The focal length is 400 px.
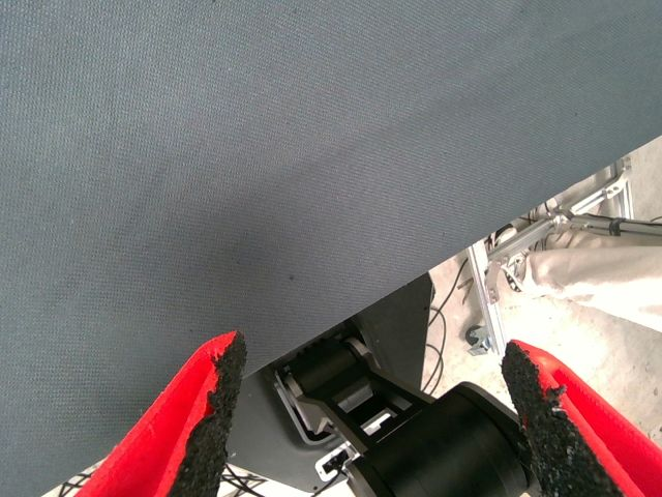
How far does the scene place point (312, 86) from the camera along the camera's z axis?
0.133 m

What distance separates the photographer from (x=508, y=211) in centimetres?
17.7

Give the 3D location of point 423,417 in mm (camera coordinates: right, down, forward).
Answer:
(94, 182, 442)

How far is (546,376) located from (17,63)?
0.473 ft

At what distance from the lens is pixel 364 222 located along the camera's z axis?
5.89 inches

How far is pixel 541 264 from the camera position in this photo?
1.224 meters

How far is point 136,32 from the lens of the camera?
0.363ft

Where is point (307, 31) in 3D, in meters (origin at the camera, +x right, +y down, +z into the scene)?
(-0.010, -0.071, 0.129)

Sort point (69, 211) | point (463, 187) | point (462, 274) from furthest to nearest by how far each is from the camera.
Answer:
point (462, 274), point (463, 187), point (69, 211)

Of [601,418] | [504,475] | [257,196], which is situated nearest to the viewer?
[601,418]

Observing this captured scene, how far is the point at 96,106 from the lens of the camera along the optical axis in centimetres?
11.0

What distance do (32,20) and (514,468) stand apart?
0.451 m

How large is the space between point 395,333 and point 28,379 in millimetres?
784

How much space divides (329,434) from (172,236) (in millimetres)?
820

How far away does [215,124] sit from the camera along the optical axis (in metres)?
0.123

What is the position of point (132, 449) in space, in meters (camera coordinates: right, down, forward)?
(-0.032, 0.031, 0.063)

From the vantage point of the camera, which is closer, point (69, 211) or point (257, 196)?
point (69, 211)

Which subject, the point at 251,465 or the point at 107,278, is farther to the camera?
the point at 251,465

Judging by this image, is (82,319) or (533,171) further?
(533,171)

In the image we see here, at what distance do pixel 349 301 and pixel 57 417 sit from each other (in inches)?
3.90

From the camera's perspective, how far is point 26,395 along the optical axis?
4.50 inches

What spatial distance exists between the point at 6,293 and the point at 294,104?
9.9 centimetres

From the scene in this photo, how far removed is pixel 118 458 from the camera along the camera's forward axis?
6.2 cm
